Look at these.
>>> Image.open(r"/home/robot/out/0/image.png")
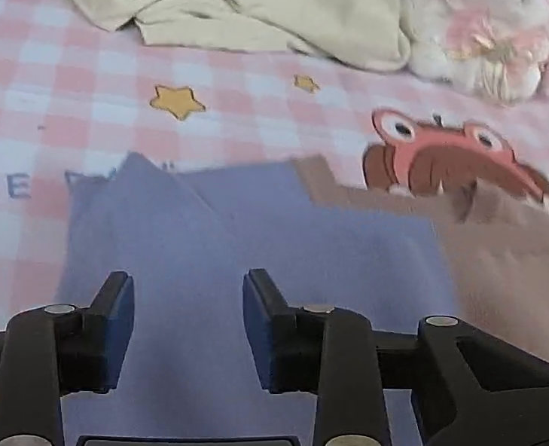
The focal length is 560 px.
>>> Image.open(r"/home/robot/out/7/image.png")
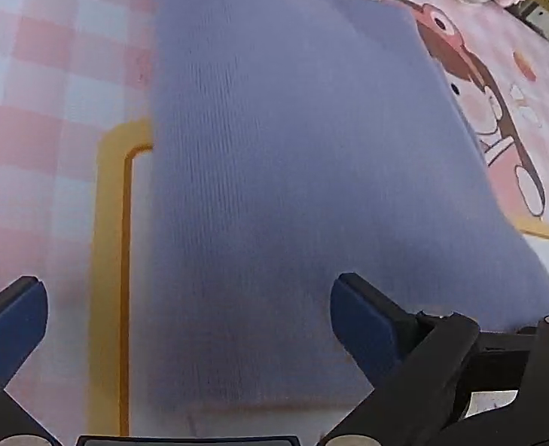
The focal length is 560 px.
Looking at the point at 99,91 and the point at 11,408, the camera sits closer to the point at 11,408.
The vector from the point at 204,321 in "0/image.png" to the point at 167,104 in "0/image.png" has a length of 16.3 centimetres.
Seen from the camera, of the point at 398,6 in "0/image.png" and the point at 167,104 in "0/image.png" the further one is the point at 398,6 in "0/image.png".
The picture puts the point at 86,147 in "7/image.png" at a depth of 20.7 centimetres.
